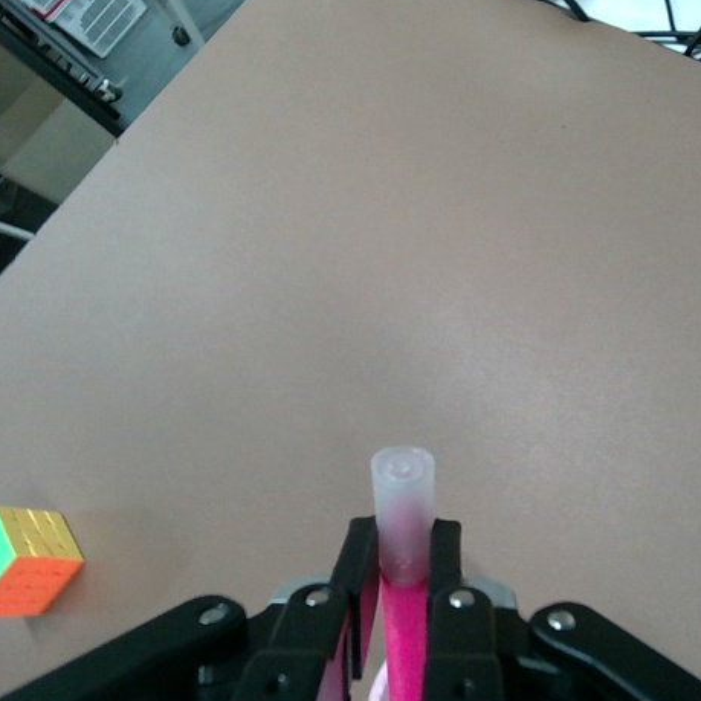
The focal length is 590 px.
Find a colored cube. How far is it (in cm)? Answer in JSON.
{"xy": [12, 561], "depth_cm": 44.1}
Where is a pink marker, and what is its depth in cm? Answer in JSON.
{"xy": [403, 571], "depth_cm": 15.4}
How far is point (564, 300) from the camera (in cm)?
40.4
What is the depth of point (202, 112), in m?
0.639
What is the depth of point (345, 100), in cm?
55.6
